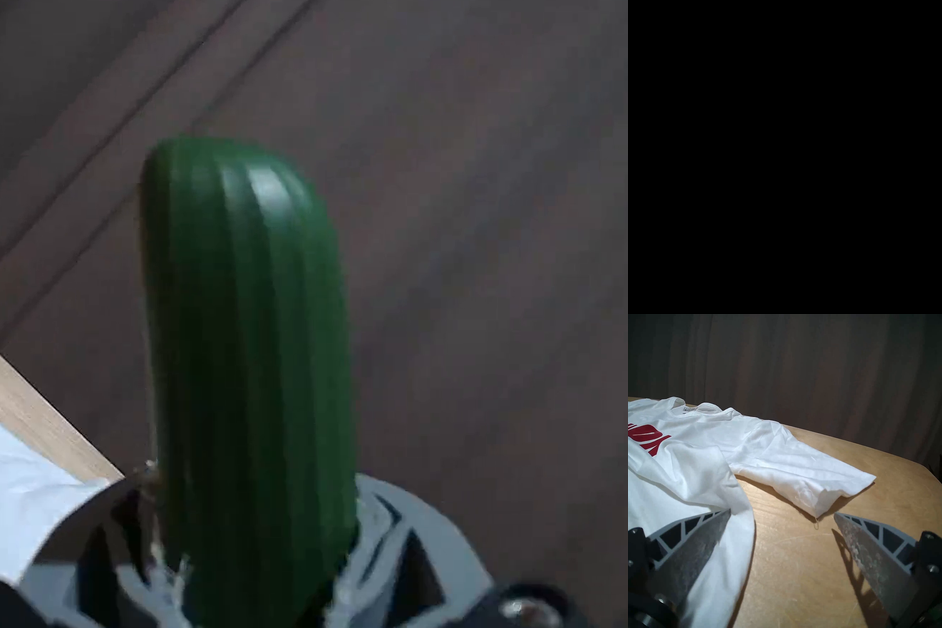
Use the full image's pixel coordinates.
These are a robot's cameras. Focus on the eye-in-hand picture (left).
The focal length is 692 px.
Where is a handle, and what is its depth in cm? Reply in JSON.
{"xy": [248, 406], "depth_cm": 8.9}
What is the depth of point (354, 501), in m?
0.10
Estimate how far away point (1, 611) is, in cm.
7.7
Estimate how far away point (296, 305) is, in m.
0.09
